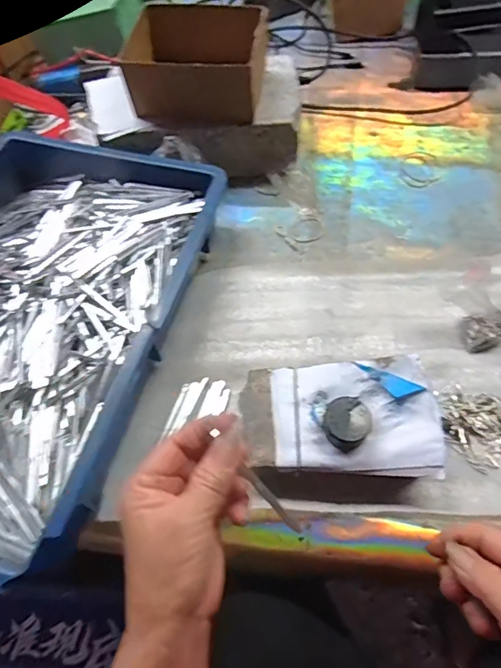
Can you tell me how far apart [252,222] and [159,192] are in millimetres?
116

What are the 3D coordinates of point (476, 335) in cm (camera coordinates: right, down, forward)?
(22.3, 0.2, 45.8)

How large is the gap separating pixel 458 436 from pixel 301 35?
25.97 inches

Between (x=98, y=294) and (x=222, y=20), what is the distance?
0.35m

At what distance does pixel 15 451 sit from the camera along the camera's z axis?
395 mm

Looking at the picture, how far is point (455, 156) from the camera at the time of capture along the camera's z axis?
1.945 feet

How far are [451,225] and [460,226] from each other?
0.01 metres

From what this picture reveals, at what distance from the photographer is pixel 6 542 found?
359mm

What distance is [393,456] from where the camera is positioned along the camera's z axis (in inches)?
14.98

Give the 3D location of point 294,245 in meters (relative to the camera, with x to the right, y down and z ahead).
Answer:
(0.052, -0.104, 0.544)

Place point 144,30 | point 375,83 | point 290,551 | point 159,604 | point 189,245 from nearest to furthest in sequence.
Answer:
1. point 159,604
2. point 290,551
3. point 189,245
4. point 144,30
5. point 375,83

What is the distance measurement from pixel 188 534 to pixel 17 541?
193mm

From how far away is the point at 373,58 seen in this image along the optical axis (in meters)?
0.70

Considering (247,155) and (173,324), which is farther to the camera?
(247,155)

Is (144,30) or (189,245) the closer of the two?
(189,245)

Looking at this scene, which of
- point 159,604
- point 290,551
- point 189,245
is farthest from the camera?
point 189,245

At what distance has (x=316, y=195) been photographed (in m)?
0.57

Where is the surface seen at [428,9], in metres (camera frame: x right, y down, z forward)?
(0.252, -0.459, 0.647)

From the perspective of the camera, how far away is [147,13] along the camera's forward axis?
1.723 ft

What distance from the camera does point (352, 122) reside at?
0.63 meters

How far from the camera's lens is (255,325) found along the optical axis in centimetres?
48.0

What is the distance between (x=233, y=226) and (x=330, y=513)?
0.34m

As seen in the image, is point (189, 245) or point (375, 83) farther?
point (375, 83)
